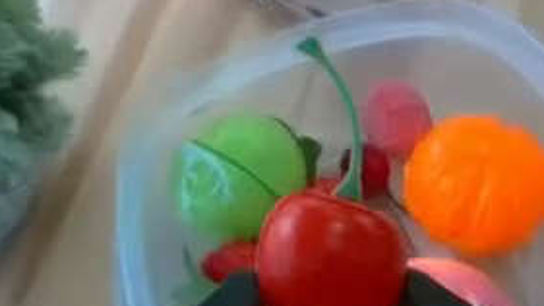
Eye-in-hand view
- Of the red cherry near (330, 270) and pixel (423, 132), which is a longer way from the camera?
- pixel (423, 132)
- In terms of distance from the camera, does pixel (93, 16) exceed pixel (122, 297)?
- yep
- How far back from the lens is pixel (417, 90)?
- ~0.263 metres
- Depth of pixel (388, 138) from the viewer?
- ~0.251 metres
- Depth of pixel (120, 140) from the viewer?
- ~0.297 metres
- In this picture, how far from the camera is pixel (291, 167)?
- ~0.235 metres
- The red cherry near (330, 270) from pixel (388, 138), distance?
- ~0.165 metres
- In the actual world, pixel (93, 16) is how far from pixel (120, 140)?
- ~0.094 metres
